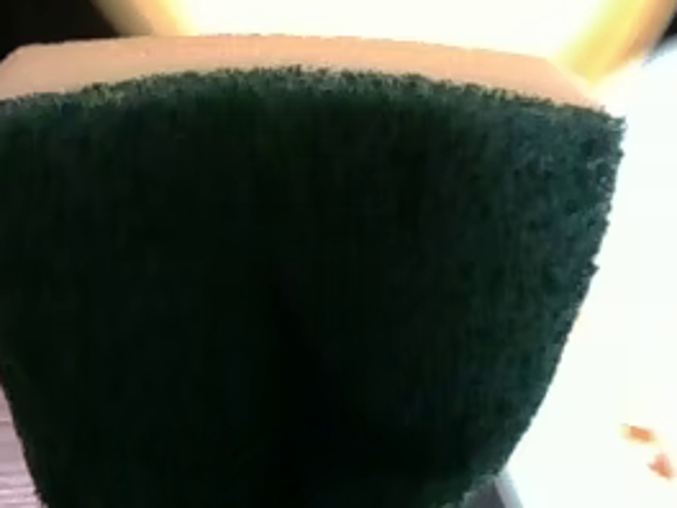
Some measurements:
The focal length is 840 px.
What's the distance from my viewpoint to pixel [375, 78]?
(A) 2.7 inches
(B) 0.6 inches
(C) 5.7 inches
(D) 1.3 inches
A

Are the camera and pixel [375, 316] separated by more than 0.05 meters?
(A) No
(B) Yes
B

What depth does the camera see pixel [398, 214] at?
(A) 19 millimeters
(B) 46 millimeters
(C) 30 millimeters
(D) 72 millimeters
D

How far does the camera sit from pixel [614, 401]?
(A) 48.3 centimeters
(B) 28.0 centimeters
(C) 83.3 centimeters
B

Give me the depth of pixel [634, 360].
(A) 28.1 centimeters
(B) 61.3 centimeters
A

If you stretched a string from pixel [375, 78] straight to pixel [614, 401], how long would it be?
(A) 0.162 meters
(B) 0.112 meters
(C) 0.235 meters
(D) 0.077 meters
C

